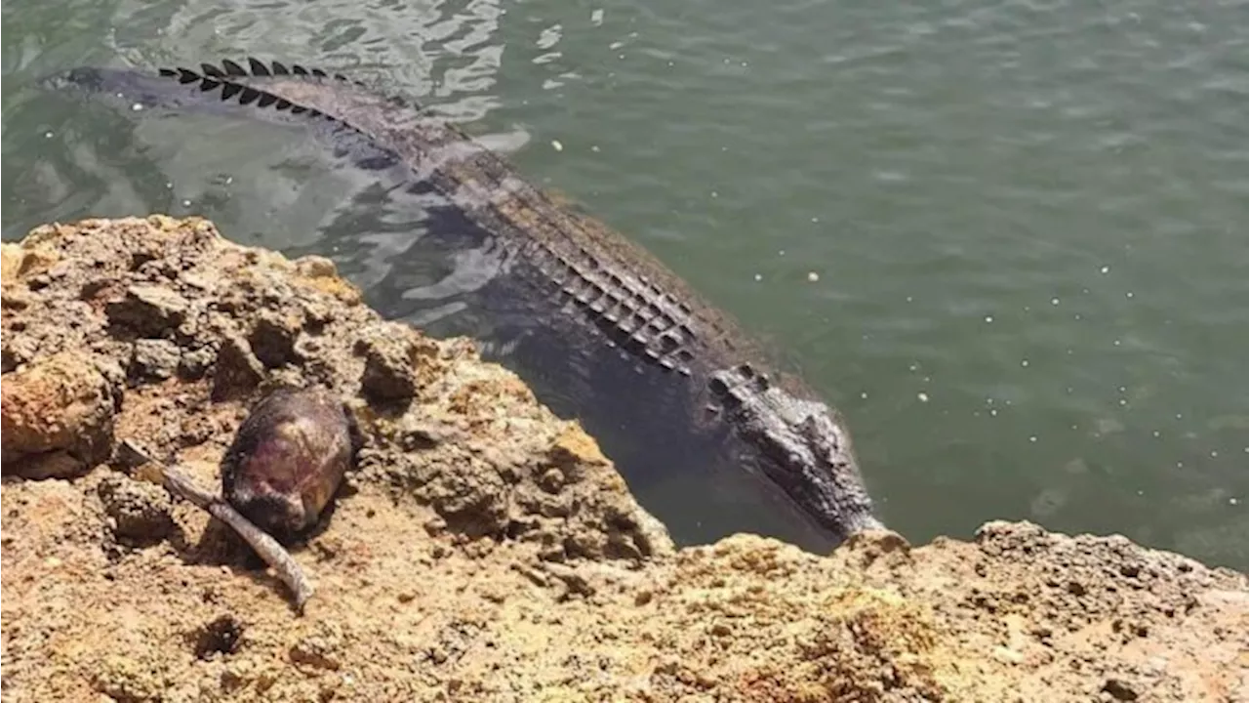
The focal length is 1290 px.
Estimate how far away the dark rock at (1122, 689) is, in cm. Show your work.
Edges: (1105, 681), (1137, 699)
Real size ~ 10.0 cm
Size in the image = sqrt((1137 - 1105)**2 + (699 - 681)**2) = 37 px
Distance = focal length * real size / size in the image = 1290 * 10.0 / 37 = 348.6 cm
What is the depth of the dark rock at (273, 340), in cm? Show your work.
Edges: (271, 313), (271, 368)
Real size ~ 21.8 cm
Size in the image = 368 - 313 = 55 px
Distance = focal length * real size / size in the image = 1290 * 21.8 / 55 = 511.3 cm
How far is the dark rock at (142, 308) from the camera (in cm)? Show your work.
Edges: (104, 309), (187, 314)
Real size ~ 33.4 cm
Size in the image = sqrt((187 - 104)**2 + (314 - 309)**2) = 83 px
Distance = focal length * real size / size in the image = 1290 * 33.4 / 83 = 519.1 cm
